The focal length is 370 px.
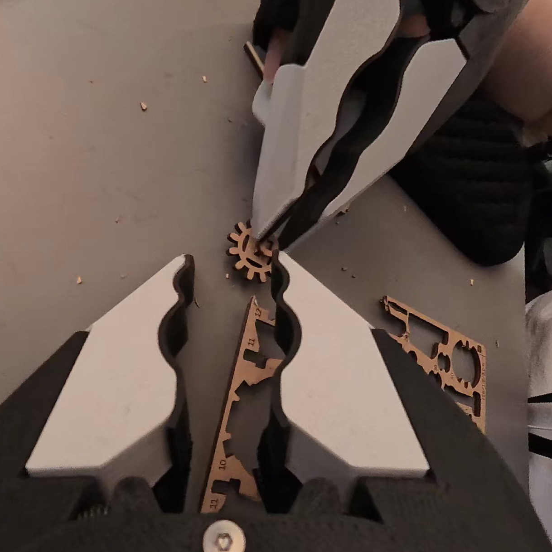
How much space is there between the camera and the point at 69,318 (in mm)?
122

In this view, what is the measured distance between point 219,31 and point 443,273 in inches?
7.92

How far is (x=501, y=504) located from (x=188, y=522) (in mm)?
49

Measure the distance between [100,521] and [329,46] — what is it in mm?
142

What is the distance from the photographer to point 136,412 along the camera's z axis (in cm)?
6.9

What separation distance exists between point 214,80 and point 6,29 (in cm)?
8.8

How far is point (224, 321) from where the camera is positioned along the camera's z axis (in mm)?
158

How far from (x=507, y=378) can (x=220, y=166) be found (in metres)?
0.247

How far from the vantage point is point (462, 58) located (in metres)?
0.156

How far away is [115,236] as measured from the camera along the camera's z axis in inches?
5.47

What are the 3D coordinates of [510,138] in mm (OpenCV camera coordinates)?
(179, -106, 314)

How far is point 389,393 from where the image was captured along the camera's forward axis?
3.11 inches

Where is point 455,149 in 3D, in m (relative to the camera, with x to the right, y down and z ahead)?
(0.116, -0.083, 0.262)

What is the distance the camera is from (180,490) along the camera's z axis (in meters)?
0.130

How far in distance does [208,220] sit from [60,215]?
0.061 m

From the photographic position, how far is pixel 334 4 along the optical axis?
122 millimetres

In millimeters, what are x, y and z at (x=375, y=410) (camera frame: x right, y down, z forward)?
(19, 27, 75)

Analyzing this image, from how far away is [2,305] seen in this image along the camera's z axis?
11.1 centimetres
